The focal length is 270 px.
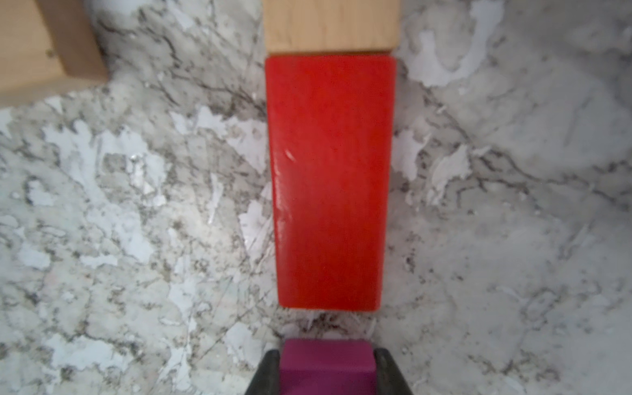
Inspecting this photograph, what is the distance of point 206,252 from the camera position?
8.9 cm

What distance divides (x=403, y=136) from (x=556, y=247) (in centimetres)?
5.9

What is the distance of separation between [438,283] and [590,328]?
2.20 inches

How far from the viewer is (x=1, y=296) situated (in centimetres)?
9.7

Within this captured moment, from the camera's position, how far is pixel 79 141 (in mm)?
82

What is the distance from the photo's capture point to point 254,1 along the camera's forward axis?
0.072 metres

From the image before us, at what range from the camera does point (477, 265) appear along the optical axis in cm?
8.6

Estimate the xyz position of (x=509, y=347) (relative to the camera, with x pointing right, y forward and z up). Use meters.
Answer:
(0.069, 0.093, -0.049)

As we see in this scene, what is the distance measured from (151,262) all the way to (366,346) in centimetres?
7.6

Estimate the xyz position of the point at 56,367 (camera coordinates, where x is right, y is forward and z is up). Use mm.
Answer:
(-100, 104, -62)

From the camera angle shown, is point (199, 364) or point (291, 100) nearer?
point (291, 100)

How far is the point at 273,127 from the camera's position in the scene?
0.064m

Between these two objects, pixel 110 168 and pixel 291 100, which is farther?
pixel 110 168

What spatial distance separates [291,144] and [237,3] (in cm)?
3.8

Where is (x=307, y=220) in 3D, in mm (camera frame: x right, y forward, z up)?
(-2, 69, -6)

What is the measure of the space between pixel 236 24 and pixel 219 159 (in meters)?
0.033

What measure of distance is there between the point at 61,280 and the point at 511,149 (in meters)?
0.150

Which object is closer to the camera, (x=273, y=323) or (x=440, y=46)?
(x=440, y=46)

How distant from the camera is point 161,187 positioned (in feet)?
0.277

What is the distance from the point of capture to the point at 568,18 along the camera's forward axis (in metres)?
0.070

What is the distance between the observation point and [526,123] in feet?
0.248
